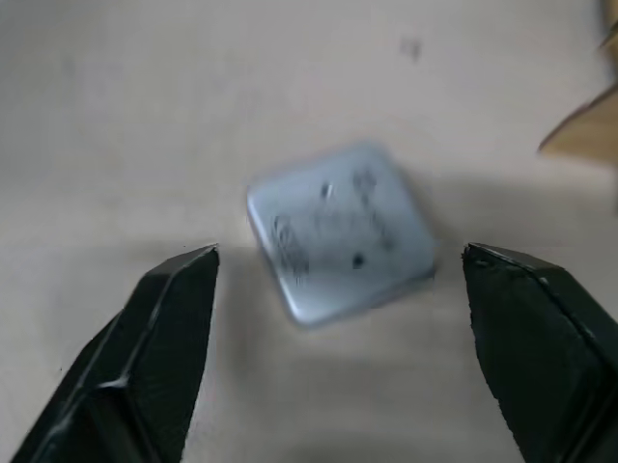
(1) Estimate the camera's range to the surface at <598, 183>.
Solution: Somewhere near 123 mm.
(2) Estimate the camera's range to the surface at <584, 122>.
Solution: Somewhere near 120 mm.
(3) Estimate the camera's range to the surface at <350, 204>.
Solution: Somewhere near 101 mm.
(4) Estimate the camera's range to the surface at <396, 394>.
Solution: Somewhere near 97 mm.
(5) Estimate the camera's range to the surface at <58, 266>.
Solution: Somewhere near 110 mm.
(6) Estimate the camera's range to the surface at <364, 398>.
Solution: Somewhere near 98 mm.
